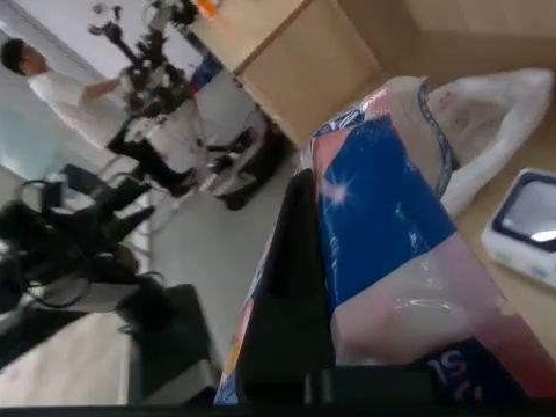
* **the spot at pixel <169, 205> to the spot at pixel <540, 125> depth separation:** 286 cm
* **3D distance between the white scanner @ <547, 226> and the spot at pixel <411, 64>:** 62 cm
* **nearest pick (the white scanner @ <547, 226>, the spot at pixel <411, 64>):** The white scanner @ <547, 226>
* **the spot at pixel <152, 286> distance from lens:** 63 cm
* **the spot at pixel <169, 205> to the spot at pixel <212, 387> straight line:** 303 cm
